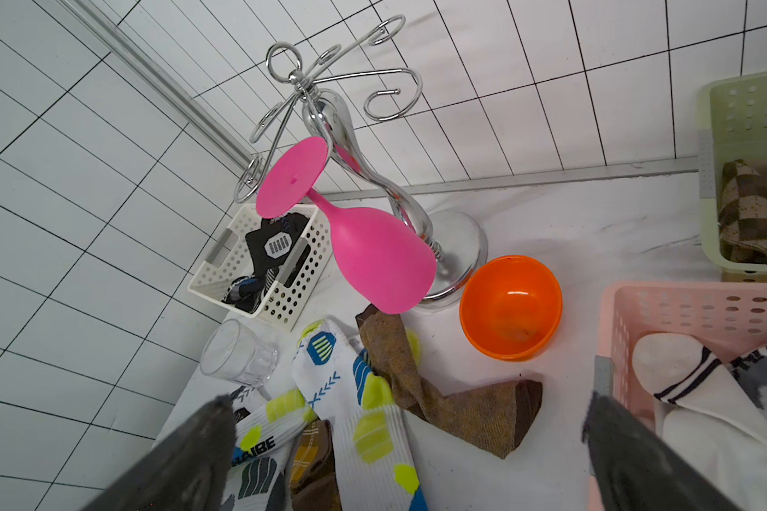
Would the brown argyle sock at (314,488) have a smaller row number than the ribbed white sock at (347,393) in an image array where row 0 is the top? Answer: no
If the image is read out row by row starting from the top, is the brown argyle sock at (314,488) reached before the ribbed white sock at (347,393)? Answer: no
